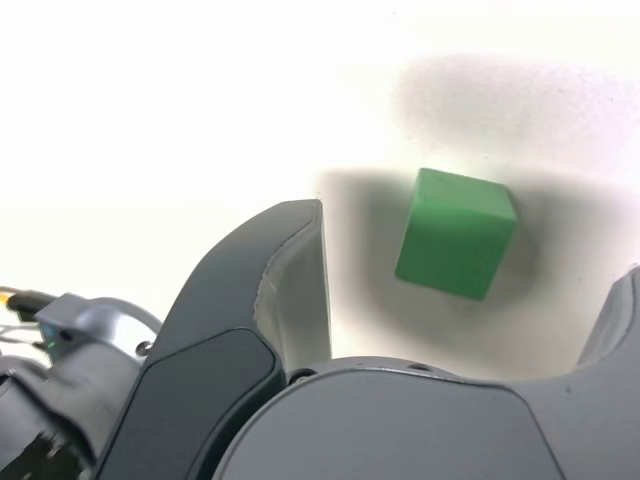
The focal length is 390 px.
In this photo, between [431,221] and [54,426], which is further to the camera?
[54,426]

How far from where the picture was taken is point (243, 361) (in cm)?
6.9

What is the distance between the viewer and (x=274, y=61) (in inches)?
7.19

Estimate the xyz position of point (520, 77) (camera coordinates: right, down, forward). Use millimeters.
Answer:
(83, -67, 158)

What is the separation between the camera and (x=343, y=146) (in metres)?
0.193

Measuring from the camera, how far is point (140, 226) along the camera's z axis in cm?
25.5

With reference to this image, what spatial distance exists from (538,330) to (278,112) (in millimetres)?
179

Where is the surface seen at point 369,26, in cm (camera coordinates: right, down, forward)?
(2.2, -9.1, 16.5)

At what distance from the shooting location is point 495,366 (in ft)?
0.751

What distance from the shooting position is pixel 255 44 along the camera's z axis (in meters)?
0.181

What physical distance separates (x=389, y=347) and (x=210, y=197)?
0.143 metres

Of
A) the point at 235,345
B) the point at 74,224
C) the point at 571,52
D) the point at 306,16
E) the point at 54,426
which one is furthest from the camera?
the point at 74,224

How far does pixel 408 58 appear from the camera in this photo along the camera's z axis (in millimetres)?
166

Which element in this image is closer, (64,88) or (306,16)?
(306,16)

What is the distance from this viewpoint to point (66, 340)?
0.288 m

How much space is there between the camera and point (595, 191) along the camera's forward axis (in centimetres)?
17.0

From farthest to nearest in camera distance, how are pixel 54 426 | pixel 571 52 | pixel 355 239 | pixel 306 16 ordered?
pixel 54 426
pixel 355 239
pixel 306 16
pixel 571 52

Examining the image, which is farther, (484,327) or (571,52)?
(484,327)

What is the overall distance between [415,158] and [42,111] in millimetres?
222

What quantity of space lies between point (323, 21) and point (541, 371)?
0.218 meters

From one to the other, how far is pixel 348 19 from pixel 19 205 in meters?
0.263

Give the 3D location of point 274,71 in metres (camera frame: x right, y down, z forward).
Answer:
(-0.020, -0.080, 0.185)

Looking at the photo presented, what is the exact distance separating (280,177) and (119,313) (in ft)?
0.563
